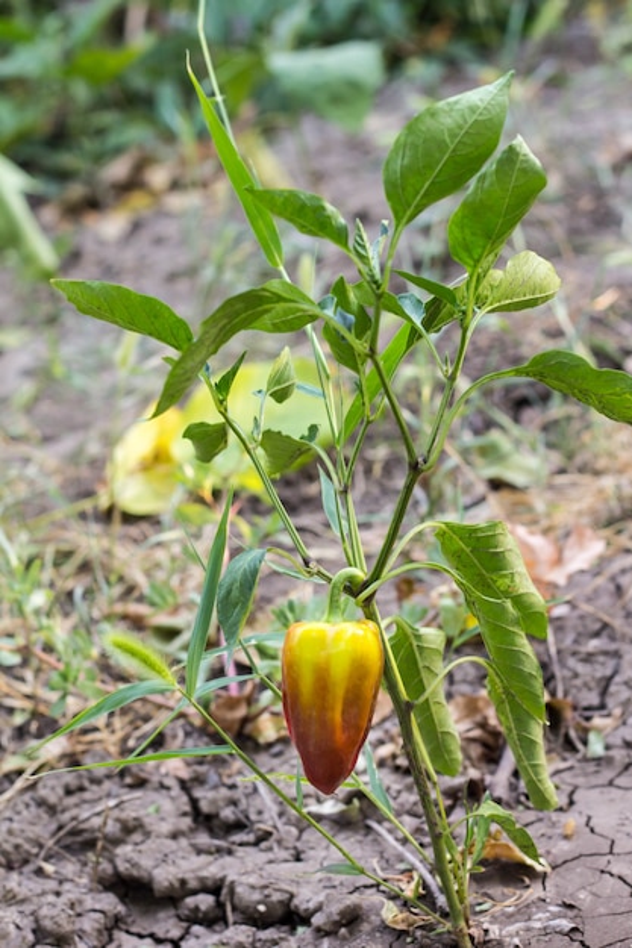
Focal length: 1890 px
Operator: From this vantage point, how far off is the dry brown leaf seen at [556, 555]?
1: 106.6 inches
2: 55.7 inches
Robot: 2
Operator: At what distance from the camera does the bell pepper seen at [331, 694] appear?
1: 8.6 inches
2: 38.0 inches
3: 14.1 inches
4: 23.1 inches
Robot: 2
Operator: Depth estimate for the green stalk seen at [429, 798], please.
1: 25.4 inches
2: 40.7 inches
Robot: 2
Operator: Based on this photo, what's the distance between the dry brown leaf seen at [556, 555] and the green leaf seen at [241, 180]?
1: 5.7 inches
2: 20.2 inches
3: 10.7 inches
Robot: 2
Operator: Let me know the depth of the green leaf seen at [241, 180].
1: 39.5 inches
2: 23.7 inches
3: 14.3 inches
4: 8.6 inches
Robot: 1
